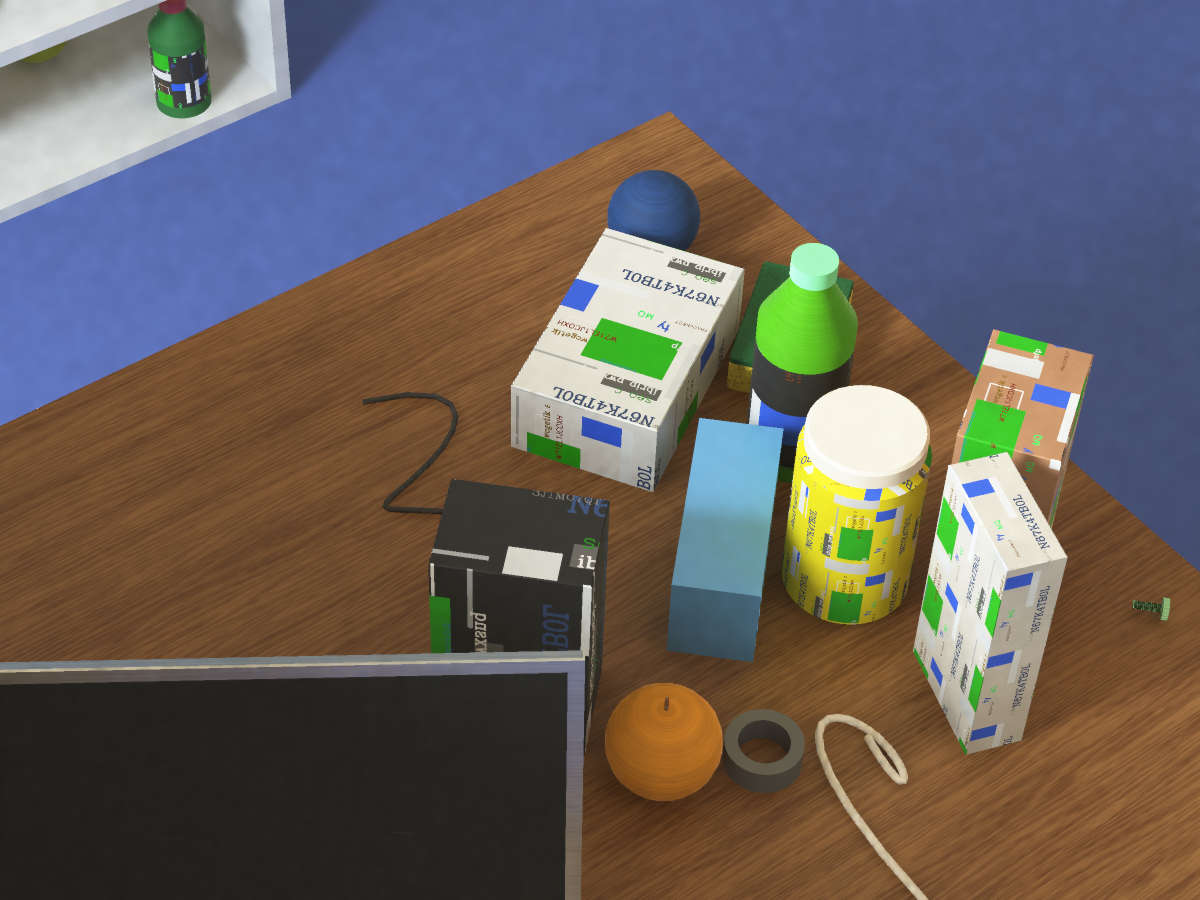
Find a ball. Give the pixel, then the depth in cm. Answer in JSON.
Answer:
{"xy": [655, 209], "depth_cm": 180.8}

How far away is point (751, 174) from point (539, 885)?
5.012 feet

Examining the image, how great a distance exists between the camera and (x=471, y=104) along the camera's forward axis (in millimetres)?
2908

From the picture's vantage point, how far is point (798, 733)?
61.20 inches

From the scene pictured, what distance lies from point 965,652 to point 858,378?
0.31m

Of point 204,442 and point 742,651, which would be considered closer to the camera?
point 742,651

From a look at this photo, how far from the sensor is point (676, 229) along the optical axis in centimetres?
181.4

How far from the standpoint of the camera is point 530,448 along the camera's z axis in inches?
67.89

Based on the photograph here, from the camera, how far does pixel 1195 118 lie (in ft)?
9.60

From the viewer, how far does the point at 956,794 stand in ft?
5.09

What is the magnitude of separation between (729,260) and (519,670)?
0.59m

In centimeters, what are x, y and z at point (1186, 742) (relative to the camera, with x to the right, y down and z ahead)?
(36.1, 18.0, 158.2)

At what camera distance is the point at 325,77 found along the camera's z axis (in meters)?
2.93

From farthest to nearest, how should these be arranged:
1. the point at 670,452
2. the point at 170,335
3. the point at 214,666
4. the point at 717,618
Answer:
the point at 170,335
the point at 670,452
the point at 717,618
the point at 214,666

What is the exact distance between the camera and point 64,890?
141.2cm

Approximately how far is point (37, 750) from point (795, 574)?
506mm

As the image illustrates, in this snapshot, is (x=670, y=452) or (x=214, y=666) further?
(x=670, y=452)

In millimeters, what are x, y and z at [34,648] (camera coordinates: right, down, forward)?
(-353, 124, 1606)
